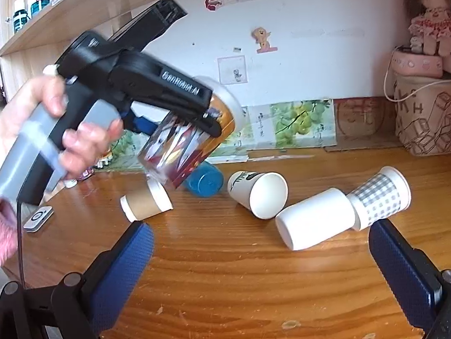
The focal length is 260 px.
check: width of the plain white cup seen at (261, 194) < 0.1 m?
yes
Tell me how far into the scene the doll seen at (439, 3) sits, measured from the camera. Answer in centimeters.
Approximately 38.9 cm.
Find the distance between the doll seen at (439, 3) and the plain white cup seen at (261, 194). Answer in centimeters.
approx 52.5 cm
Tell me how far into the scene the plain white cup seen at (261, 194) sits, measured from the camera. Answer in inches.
I'd say 15.1 in.
